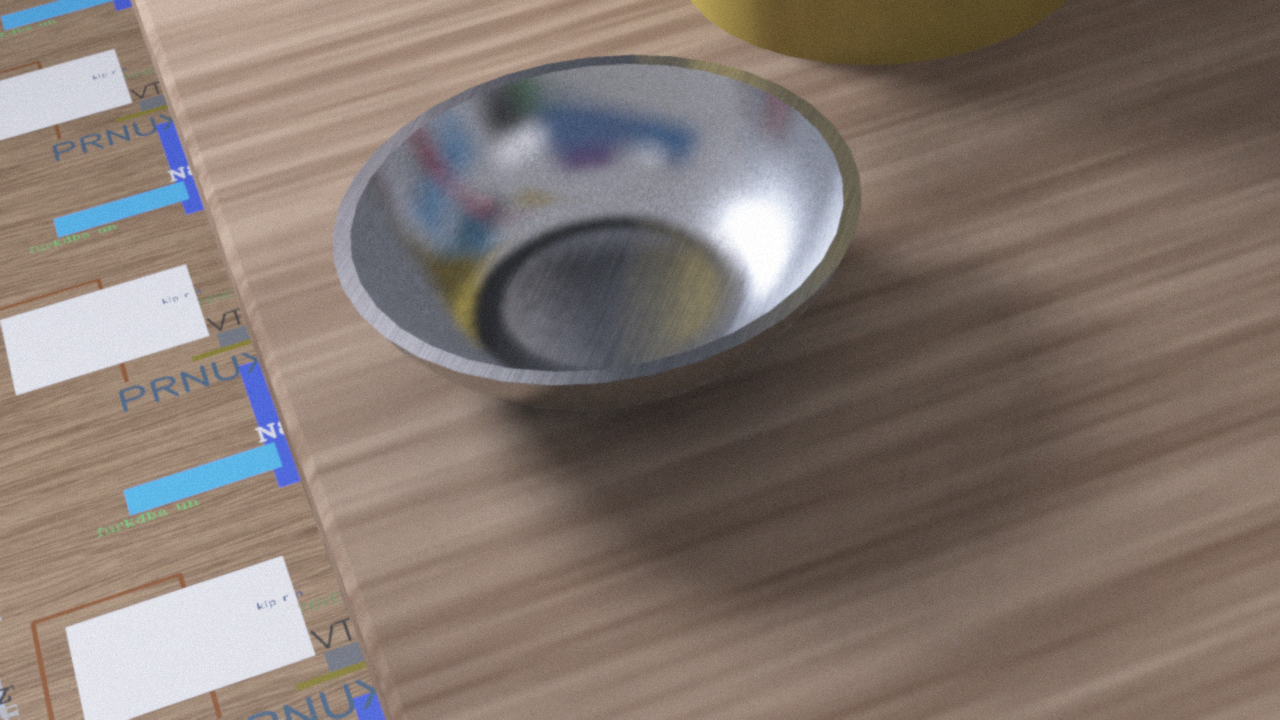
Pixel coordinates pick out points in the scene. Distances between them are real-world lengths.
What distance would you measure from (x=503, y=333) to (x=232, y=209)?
0.07 m

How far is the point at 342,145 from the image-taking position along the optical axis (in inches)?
16.33

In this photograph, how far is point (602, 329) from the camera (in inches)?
14.14

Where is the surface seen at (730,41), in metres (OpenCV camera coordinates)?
(0.018, -0.065, 0.428)

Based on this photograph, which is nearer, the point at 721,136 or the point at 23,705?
the point at 721,136

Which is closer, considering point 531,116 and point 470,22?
point 531,116

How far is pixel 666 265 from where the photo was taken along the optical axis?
370 mm

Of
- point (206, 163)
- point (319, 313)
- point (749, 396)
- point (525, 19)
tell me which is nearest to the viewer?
point (749, 396)

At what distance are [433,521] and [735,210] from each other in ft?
0.27

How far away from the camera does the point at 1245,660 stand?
0.30m

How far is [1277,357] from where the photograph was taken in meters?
0.34

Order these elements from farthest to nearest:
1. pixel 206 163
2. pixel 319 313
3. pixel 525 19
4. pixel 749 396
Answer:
pixel 525 19, pixel 206 163, pixel 319 313, pixel 749 396

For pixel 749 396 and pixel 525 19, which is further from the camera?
pixel 525 19

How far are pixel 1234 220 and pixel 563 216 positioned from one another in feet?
0.39

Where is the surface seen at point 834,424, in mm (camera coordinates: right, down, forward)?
(32, 10, 342)

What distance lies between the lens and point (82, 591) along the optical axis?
4.406 feet

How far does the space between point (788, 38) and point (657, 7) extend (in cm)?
3.5

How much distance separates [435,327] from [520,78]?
0.177ft

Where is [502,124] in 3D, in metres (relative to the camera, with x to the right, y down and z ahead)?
(-0.025, -0.043, 0.382)

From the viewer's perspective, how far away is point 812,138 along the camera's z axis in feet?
1.19

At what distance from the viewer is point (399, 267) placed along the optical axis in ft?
1.19

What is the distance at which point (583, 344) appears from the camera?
1.171ft

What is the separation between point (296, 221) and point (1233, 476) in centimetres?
17.8
